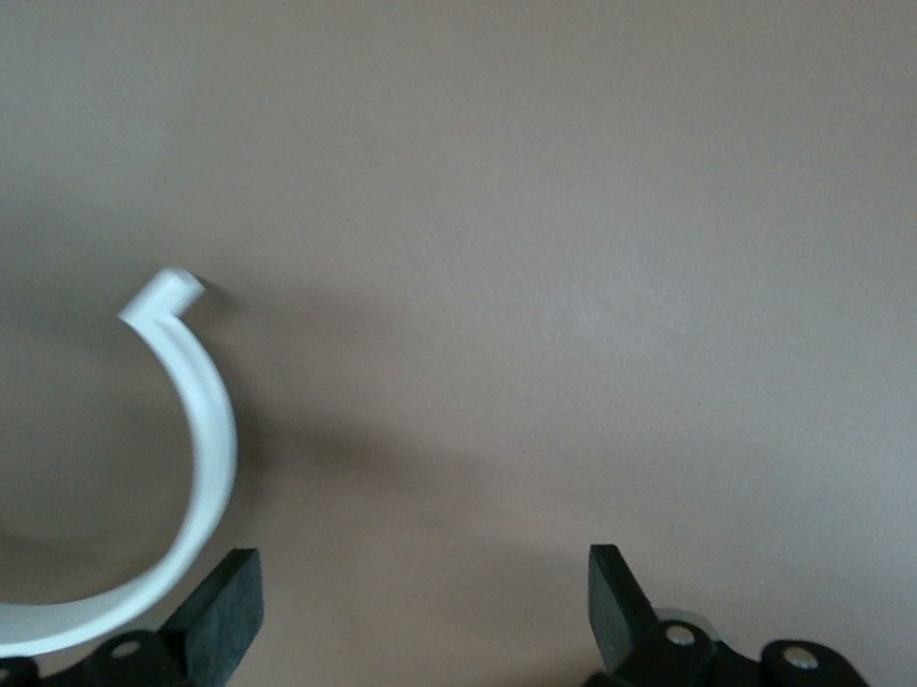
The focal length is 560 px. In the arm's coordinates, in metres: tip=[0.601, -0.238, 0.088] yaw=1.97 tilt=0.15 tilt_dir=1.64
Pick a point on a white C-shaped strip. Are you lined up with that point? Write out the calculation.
White C-shaped strip: at (33, 630)
Going straight down, the gripper lands at: (411, 457)
Offset right in the picture ~ -0.160 m
Offset up in the picture ~ -0.060 m
Picture right, in the arm's axes = (cos(yaw), sin(yaw)) = (cos(1.97), sin(1.97)) = (-0.389, 0.921)
Picture up, in the arm's axes = (-sin(yaw), cos(yaw)) = (-0.921, -0.389)
Move = offset right * picture right + offset up * picture up = -0.160 * (-0.389, 0.921) + (-0.060) * (-0.921, -0.389) = (0.118, -0.124) m
Target = tip + move = (0.601, -0.238) + (0.118, -0.124) = (0.719, -0.362) m
Distance to move = sqrt(0.118**2 + (-0.124)**2) = 0.171 m
Lined up (within 0.02 m)? 0.171 >= 0.02, so no
